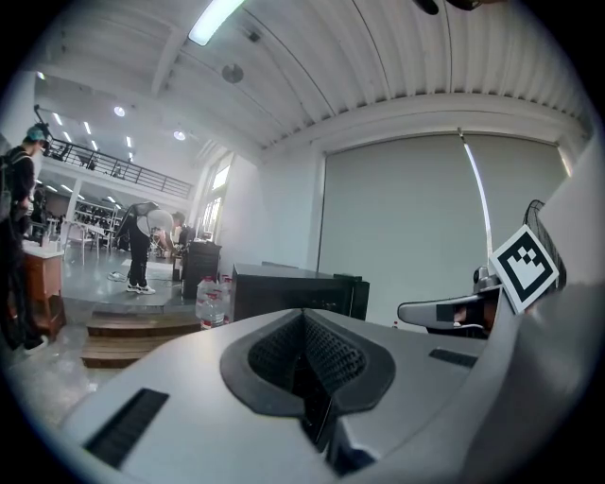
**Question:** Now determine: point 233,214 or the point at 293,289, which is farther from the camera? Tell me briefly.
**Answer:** Looks like point 233,214.

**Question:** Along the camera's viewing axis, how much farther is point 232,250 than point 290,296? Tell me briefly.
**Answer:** The gap is 2.16 m.

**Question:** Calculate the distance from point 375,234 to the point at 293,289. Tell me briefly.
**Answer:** Roughly 1.35 m in a straight line.

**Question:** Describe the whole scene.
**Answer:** This is a wide fisheye view of a bright indoor space with white walls, a ribbed white ceiling and a railed upper level at the back. People are on the left side near wooden steps, and there is dark furniture and some clear bottles further in. A grey gripper with black textured pads fills the foreground, with a black and white marker on the right.

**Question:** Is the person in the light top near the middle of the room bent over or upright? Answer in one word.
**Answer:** Bent

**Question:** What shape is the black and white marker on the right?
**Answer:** Square, tilted like a diamond

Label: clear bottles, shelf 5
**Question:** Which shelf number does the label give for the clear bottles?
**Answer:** The label says the clear bottles go on shelf 5.

